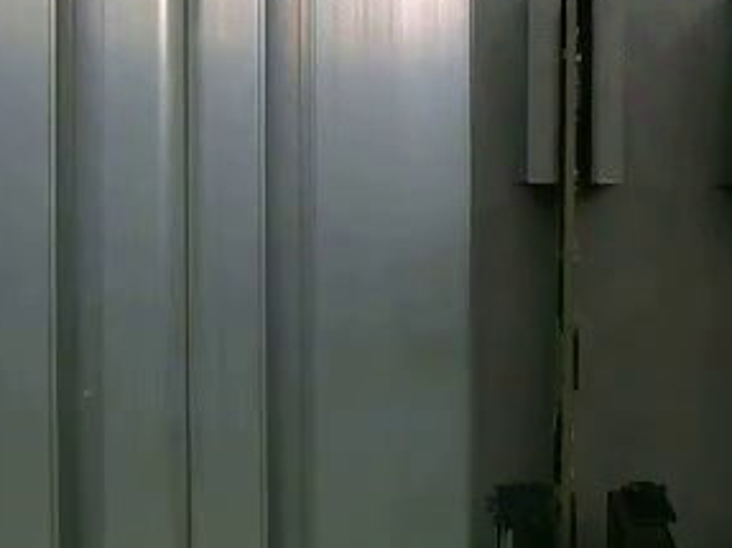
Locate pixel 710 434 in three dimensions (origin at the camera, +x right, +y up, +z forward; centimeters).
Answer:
(6.1, -2.9, 17.6)

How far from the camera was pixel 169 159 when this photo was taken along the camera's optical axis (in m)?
0.19

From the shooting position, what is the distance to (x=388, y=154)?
0.19 meters

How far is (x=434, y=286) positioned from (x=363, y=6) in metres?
0.05

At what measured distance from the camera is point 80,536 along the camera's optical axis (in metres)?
0.20

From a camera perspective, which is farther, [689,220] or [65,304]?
[65,304]

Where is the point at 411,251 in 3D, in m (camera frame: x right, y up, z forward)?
(0.009, 0.004, 0.187)

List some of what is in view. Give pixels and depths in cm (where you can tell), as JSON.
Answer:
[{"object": "ram", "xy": [572, 245]}, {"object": "grey holder", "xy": [679, 347], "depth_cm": 17.6}]

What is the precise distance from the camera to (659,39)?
172 mm

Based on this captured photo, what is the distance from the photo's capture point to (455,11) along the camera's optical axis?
0.18m

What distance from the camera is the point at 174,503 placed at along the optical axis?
7.85 inches

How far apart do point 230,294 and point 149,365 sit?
2.1 cm

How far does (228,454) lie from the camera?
0.647ft

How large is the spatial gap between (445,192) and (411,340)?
28mm

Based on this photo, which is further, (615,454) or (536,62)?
(615,454)

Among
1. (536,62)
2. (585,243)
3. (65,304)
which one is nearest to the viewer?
(536,62)

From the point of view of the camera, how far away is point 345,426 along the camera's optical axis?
192 mm
